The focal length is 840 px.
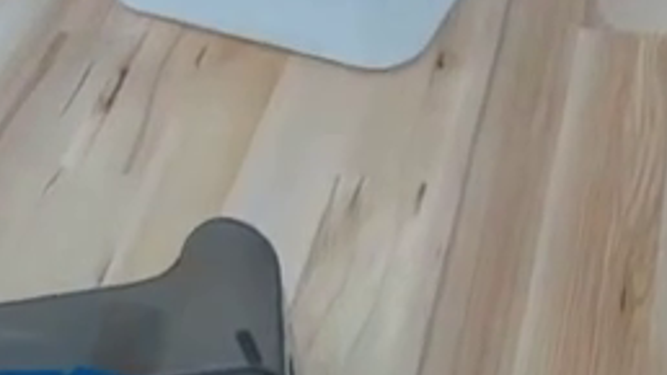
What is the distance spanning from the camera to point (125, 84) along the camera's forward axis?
418 millimetres

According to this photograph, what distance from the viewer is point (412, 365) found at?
0.297m

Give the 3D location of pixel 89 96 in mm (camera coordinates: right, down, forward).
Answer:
(-119, -43, 417)

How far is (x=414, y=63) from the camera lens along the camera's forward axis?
39.3 centimetres

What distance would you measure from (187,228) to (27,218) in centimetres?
7.7

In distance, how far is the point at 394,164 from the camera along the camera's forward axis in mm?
358

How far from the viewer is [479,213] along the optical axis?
335mm

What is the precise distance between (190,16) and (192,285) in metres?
0.194

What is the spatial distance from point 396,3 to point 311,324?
0.461 feet

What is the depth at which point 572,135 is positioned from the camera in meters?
0.351

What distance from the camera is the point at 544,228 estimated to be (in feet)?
1.066

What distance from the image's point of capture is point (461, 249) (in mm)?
325

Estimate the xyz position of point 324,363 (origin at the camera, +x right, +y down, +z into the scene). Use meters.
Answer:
(-0.003, 0.065, 0.304)

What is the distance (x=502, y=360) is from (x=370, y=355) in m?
0.048

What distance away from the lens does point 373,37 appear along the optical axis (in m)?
0.374

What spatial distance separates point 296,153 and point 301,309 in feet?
0.261

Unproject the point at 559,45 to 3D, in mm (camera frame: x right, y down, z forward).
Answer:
(103, -63, 385)

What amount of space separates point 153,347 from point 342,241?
0.086m
